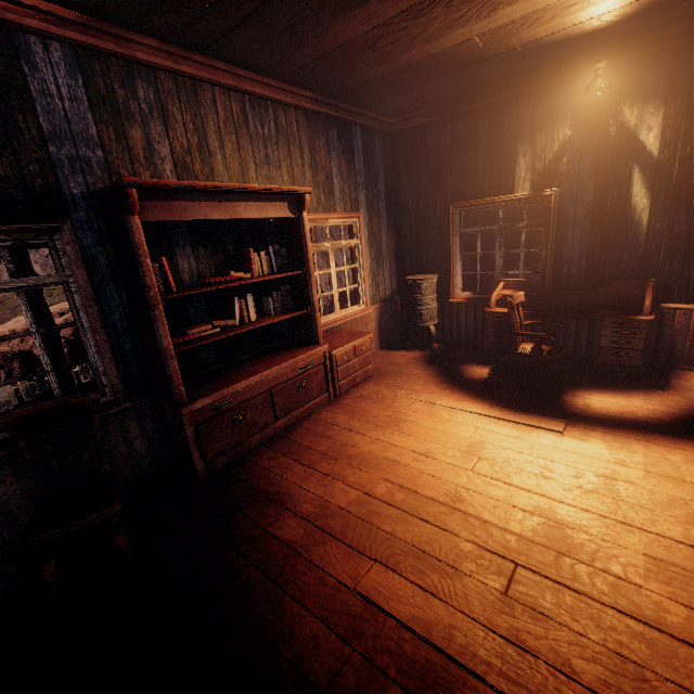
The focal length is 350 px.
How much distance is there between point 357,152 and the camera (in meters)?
5.54

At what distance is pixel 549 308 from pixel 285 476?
424cm

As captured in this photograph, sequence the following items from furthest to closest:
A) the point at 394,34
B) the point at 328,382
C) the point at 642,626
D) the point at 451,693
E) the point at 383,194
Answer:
the point at 383,194
the point at 328,382
the point at 394,34
the point at 642,626
the point at 451,693

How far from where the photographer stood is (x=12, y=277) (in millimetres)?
2648

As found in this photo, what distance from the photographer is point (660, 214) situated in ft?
14.2

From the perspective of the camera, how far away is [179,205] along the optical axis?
3041mm

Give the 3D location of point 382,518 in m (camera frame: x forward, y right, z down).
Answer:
(2.71, 0.27, 1.34)

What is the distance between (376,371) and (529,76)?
4586mm

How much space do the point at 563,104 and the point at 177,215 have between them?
5.07 metres

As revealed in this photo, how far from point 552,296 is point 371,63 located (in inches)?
152

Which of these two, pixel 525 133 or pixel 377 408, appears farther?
pixel 525 133

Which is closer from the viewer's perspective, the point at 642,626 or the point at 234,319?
the point at 642,626

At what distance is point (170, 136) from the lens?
3.38 metres

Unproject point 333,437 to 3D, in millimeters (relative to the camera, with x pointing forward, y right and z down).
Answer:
(3873, -151, 1011)

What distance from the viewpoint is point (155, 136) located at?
10.7ft

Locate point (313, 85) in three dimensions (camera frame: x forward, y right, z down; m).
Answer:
(4.34, -0.41, -3.28)

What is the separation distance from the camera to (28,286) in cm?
271

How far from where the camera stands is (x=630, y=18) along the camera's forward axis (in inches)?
140

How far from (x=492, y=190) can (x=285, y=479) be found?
16.9 ft

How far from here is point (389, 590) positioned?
2.14m

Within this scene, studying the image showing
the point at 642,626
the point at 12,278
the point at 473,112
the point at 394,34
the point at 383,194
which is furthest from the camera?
the point at 383,194

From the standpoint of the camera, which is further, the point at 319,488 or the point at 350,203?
the point at 350,203

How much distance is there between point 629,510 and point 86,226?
4.85 meters
